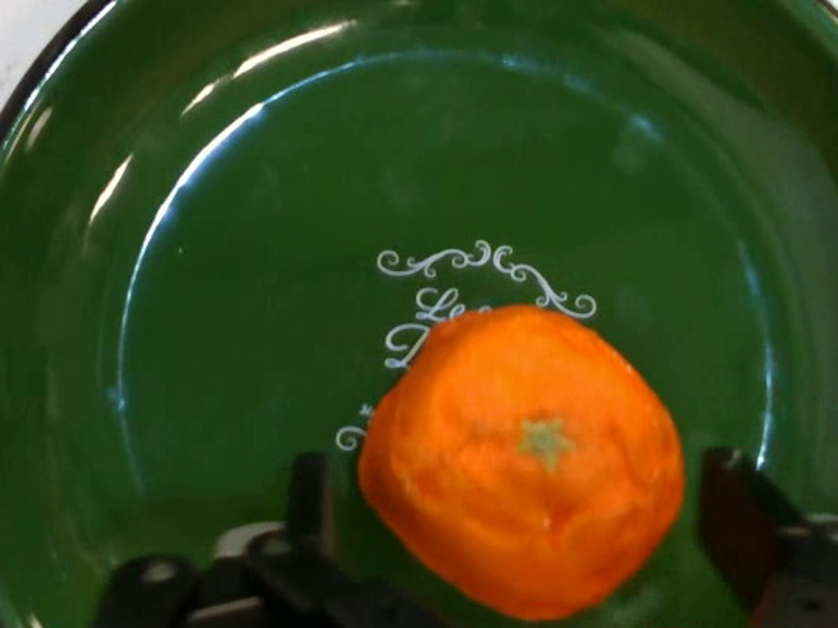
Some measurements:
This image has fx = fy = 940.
Ignore everything else; how wide is the orange at (522, 458)? Answer in a sentence.
Side to side, the width of the orange at (522, 458) is about 5.9 cm.

what depth is the dark green plate at (217, 245) at
Answer in a sentence.
As far as I can tell, the dark green plate at (217, 245) is 23.3 cm from the camera.

